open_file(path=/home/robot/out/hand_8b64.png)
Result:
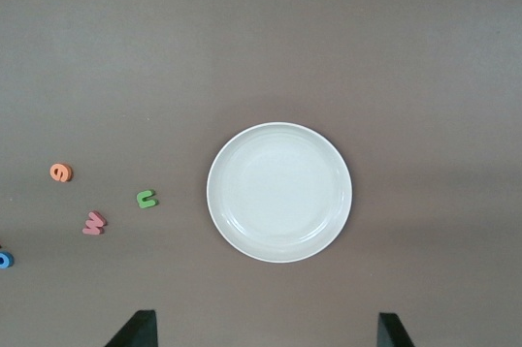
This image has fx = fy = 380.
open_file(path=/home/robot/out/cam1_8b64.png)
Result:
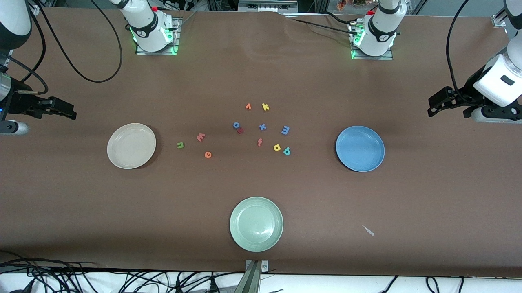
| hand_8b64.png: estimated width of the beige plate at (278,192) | 20.0 cm. |
